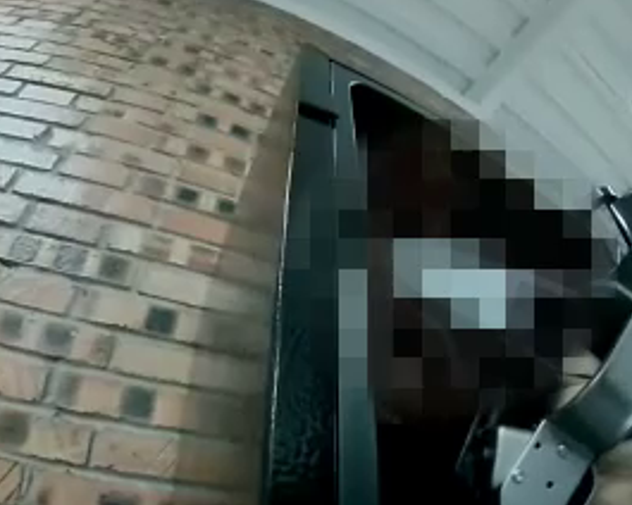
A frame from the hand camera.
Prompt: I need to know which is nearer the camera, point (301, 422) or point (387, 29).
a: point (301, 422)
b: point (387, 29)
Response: a

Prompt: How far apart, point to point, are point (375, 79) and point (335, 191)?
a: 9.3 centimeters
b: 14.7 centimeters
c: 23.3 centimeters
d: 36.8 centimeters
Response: b

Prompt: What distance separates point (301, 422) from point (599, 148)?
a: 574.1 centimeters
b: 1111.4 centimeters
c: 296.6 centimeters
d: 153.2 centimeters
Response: c

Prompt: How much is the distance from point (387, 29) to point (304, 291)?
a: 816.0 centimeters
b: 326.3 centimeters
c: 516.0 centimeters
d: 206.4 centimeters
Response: d

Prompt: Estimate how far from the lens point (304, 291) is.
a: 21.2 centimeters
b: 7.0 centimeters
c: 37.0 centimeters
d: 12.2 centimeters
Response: d

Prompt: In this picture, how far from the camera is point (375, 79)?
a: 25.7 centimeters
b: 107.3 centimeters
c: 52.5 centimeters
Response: a

